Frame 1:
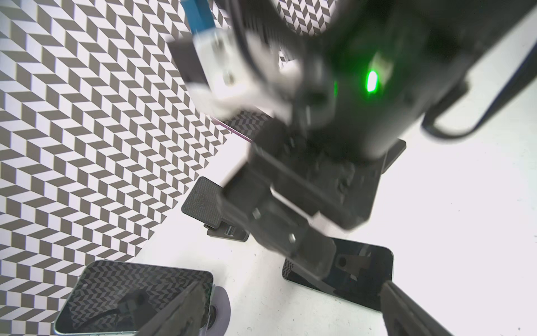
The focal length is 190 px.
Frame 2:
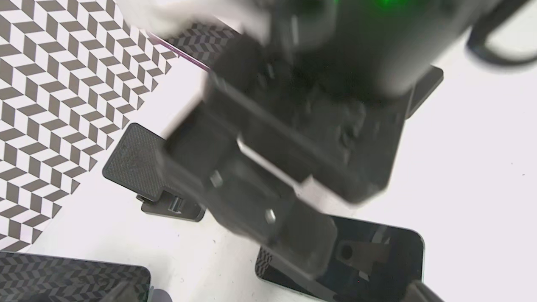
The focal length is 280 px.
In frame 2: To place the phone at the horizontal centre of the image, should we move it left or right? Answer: Left
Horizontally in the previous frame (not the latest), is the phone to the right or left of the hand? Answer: Right
